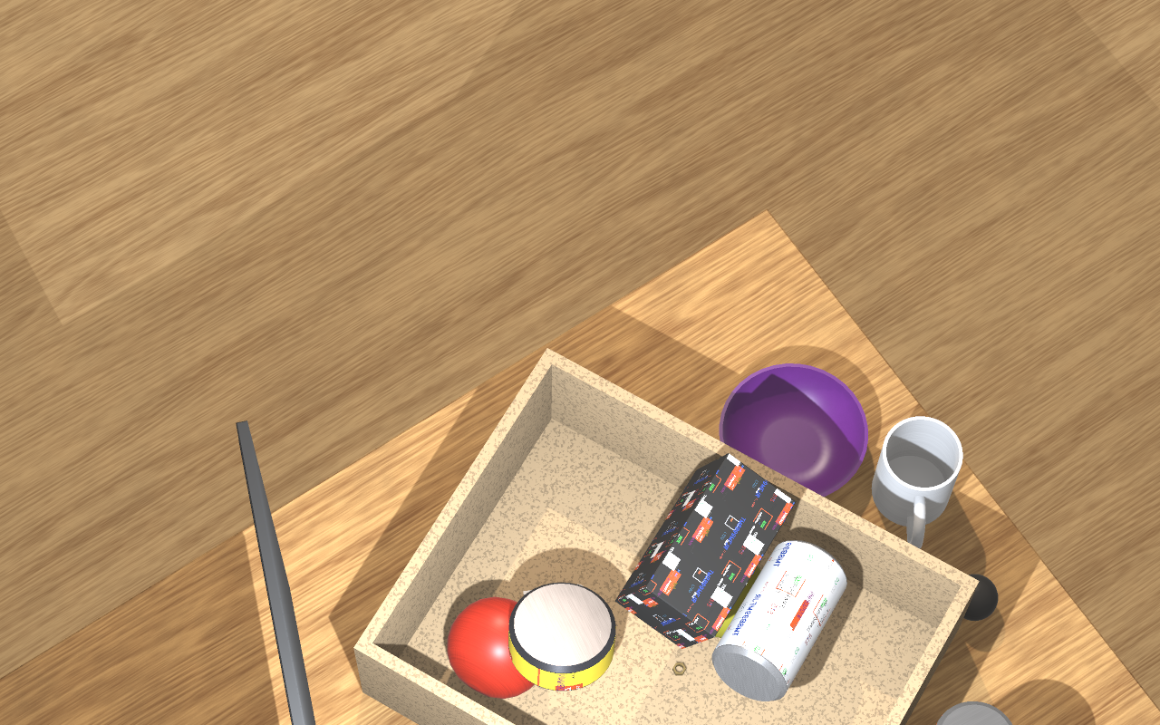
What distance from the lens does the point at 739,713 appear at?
232.0 cm

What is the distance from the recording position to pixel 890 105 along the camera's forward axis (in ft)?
11.74

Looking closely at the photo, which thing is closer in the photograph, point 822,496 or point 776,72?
point 822,496

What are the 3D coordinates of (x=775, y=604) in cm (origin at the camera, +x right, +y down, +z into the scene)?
(15.5, 19.2, 223.3)

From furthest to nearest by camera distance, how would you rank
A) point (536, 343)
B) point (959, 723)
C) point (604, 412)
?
point (536, 343) → point (604, 412) → point (959, 723)

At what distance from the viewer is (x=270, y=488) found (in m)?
3.36

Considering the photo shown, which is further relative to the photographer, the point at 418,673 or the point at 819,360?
the point at 819,360

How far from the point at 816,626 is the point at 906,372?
1220mm

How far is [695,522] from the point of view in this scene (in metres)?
2.21

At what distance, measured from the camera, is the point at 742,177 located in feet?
11.60

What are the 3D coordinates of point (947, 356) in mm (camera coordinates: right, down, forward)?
(449, -7, 3440)

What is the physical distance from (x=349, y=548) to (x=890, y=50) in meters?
1.48

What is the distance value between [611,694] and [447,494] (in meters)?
0.23

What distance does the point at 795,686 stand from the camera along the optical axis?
2330 millimetres

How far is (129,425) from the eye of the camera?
3.39m

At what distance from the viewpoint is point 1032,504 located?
336.4cm

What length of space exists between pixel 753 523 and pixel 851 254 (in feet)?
4.31
